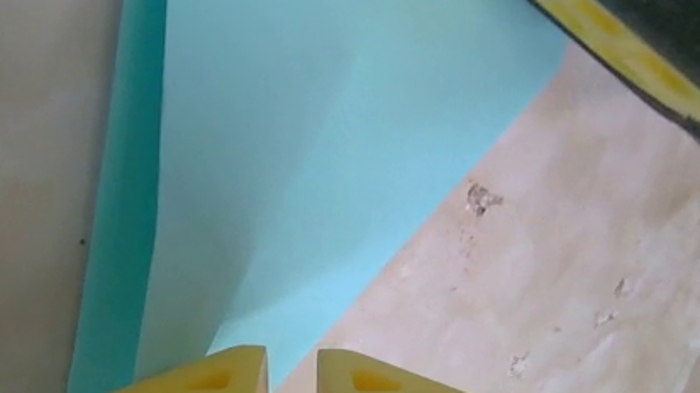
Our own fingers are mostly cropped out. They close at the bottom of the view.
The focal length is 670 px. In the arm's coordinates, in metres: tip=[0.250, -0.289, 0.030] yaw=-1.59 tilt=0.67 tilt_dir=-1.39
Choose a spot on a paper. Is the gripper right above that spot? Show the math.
Paper: at (351, 55)
Where the gripper would land: (232, 325)
Gap right in the image ≈ 0.023 m
Gap up in the image ≈ 0.040 m
Image right, in the arm's axes = (cos(yaw), sin(yaw)) = (cos(-1.59), sin(-1.59)) = (-0.019, -1.000)
Image up, in the arm's axes = (-sin(yaw), cos(yaw)) = (1.000, -0.019)
Move = gap right × image right + gap up × image up = 0.023 × (-0.019, -1.000) + 0.040 × (1.000, -0.019) = (0.040, -0.024) m
New position = tip + move = (0.250, -0.289) + (0.040, -0.024) = (0.290, -0.313) m
Distance to move = √(0.040² + (-0.024)²) = 0.047 m
Lined up (within 0.02 m)? 0.047 ≥ 0.02, so no
